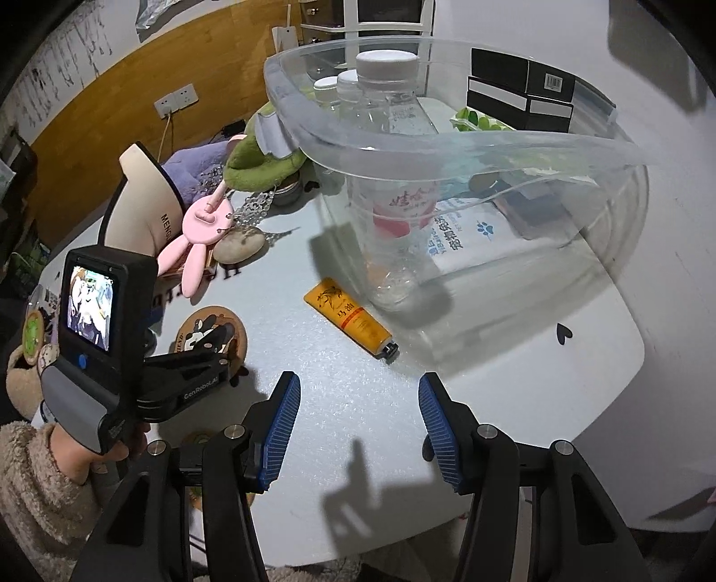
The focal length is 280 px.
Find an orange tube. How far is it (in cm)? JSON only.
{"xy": [349, 320], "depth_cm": 26.2}
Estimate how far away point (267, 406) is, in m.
0.09
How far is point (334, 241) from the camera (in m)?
0.32
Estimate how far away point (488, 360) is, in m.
0.25
